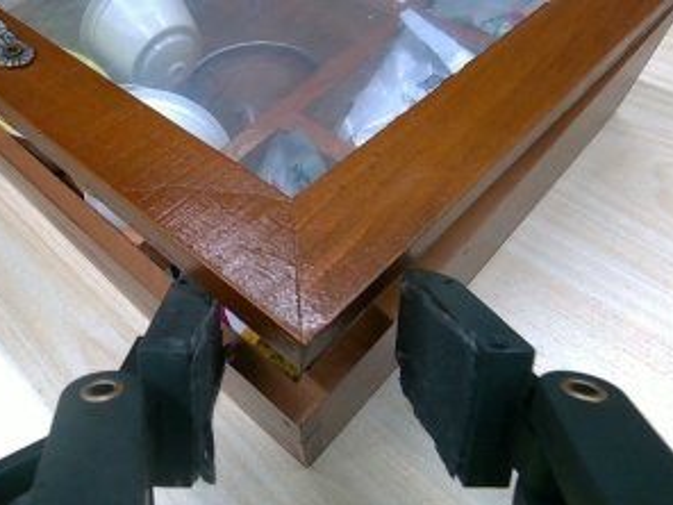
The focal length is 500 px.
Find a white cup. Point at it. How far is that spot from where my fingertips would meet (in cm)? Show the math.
Where the fingertips would meet: at (306, 301), depth: about 11.2 cm
White cup: at (139, 32), depth: about 20.0 cm
Ahead = object depth - fingertip depth = 20.0 - 11.2 = 8.8 cm
Right of the fingertips: about -6.1 cm
Down from the fingertips: about -10.4 cm
Distance = sqrt(ahead^2 + right^2 + down^2) = sqrt(8.8^2 + (-6.1)^2 + (-10.4)^2) = 14.9 cm
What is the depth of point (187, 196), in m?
0.094
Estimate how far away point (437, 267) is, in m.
0.099
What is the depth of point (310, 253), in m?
0.086
